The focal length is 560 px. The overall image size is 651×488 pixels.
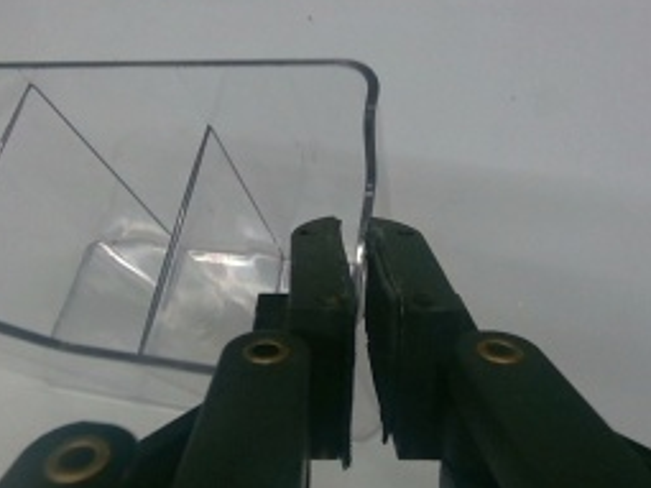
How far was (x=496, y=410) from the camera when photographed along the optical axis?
6.3 cm

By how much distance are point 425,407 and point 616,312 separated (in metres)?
0.12

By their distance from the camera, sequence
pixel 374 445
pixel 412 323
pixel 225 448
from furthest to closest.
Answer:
1. pixel 374 445
2. pixel 412 323
3. pixel 225 448

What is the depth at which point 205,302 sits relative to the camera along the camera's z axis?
0.637 feet

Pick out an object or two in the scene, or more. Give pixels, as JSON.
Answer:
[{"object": "organiser", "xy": [57, 233]}]

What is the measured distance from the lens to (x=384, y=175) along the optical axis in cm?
20.8

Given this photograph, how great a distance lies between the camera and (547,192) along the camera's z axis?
194 millimetres

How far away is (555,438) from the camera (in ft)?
0.19

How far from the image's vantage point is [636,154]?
0.19 metres

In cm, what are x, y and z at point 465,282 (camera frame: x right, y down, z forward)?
(4.6, 1.3, 18.5)

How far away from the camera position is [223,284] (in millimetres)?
195

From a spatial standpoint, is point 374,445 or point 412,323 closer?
point 412,323

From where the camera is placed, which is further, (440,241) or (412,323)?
(440,241)

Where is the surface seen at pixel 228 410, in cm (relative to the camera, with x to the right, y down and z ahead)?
(-1.1, 1.9, 6.2)

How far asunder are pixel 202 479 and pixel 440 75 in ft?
0.66

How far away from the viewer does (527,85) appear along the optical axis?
0.21m

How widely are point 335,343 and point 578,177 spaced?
148mm
